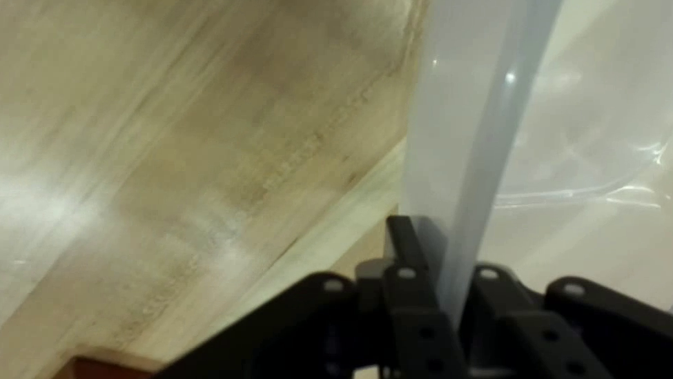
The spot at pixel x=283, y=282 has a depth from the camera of 23.6 cm.
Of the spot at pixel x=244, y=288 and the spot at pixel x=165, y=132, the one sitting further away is the spot at pixel x=244, y=288.
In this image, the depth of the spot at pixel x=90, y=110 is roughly 16.1 cm.
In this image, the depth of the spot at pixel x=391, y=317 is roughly 10.1 cm.
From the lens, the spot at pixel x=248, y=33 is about 16.4 cm away.
